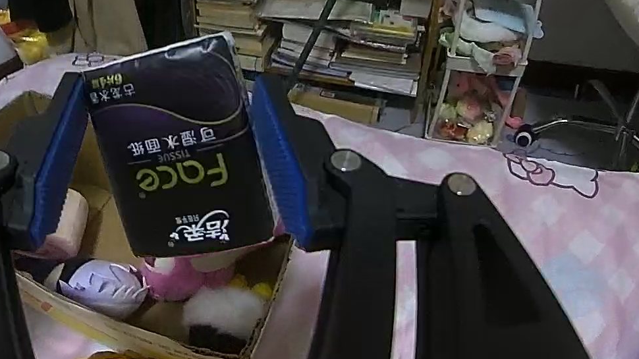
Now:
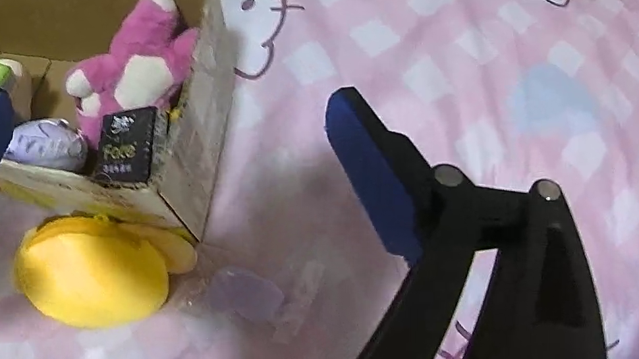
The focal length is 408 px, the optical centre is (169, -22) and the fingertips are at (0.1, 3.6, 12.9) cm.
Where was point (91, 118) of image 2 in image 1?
[162, 275]
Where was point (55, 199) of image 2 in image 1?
[116, 340]
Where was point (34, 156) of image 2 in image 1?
[105, 297]
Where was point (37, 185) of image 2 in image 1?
[100, 326]
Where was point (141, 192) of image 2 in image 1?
out of view
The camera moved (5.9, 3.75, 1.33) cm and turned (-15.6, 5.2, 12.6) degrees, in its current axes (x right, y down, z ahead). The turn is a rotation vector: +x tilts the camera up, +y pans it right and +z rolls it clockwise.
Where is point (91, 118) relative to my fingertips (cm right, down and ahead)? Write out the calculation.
Match in image 1: (162, 275)
Lens distortion: too large to triangulate
Estimated depth: about 26.1 cm
Right of the camera: about -5.3 cm
Down from the camera: about 9.5 cm
From the fingertips = (right, down, depth) - fingertips = (-5.3, 9.5, 26.1) - (0.1, 3.6, 12.9) = (-5.4, 5.9, 13.2) cm
Is that point where the fingertips would close? no
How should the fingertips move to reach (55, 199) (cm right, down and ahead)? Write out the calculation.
Match in image 1: (116, 340)
Lens distortion: too large to triangulate
Estimated depth: about 20.3 cm
Right of the camera: about -6.6 cm
Down from the camera: about 12.7 cm
From the fingertips = (right, down, depth) - fingertips = (-6.6, 12.7, 20.3) - (0.1, 3.6, 12.9) = (-6.7, 9.1, 7.4) cm
Is that point where the fingertips would close? no
